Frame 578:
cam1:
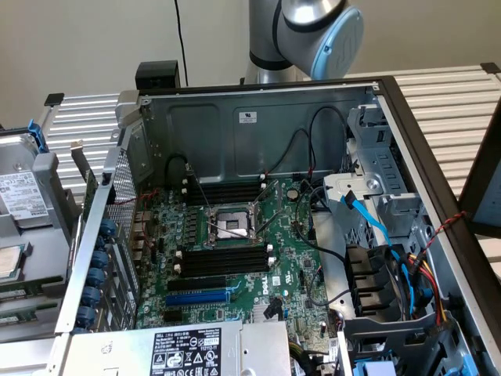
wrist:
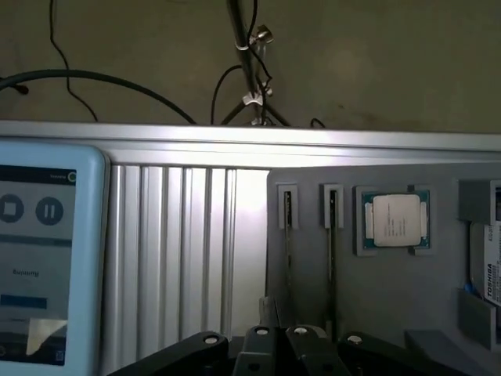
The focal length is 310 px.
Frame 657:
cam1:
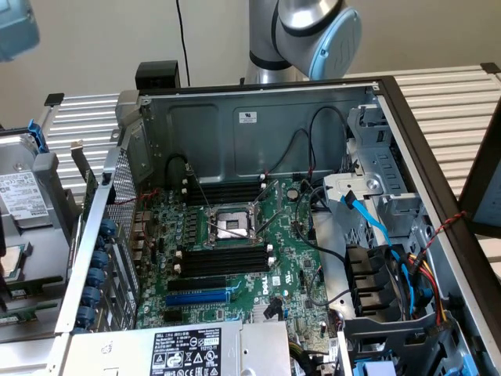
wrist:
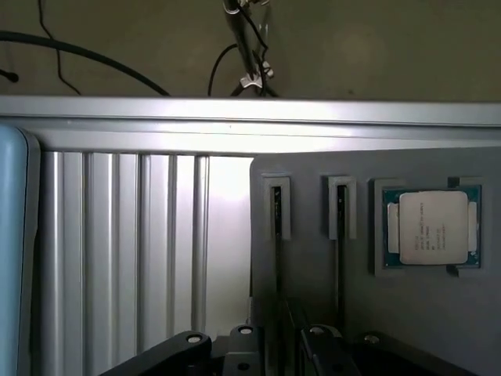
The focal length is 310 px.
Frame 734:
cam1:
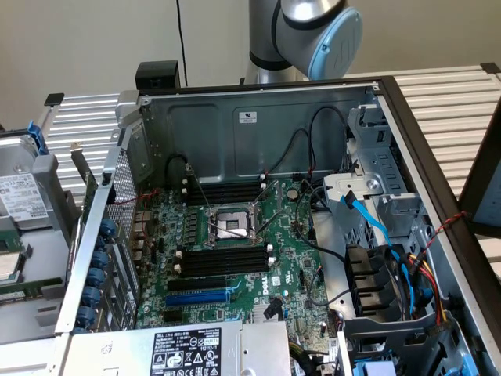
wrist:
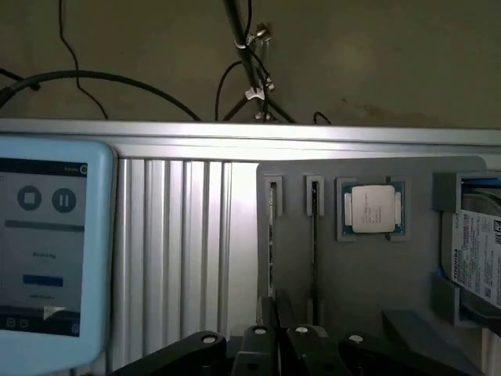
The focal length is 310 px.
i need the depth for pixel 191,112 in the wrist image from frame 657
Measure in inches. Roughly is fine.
Its depth is about 8 inches.

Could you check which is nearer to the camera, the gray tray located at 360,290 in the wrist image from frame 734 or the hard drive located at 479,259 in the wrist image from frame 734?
It looks like the hard drive is nearer.

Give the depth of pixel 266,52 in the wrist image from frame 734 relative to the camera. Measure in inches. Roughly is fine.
Roughly 45 inches.

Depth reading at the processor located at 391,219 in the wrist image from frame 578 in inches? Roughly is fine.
It's about 10 inches away.

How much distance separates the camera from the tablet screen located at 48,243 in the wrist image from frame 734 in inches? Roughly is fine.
12 inches, roughly.

